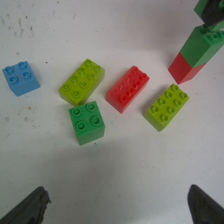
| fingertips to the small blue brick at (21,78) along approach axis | 12 cm |
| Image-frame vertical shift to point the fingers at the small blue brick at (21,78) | up |
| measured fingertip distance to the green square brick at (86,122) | 8 cm |
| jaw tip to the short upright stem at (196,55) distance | 19 cm |
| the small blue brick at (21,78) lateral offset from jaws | left: 12 cm |
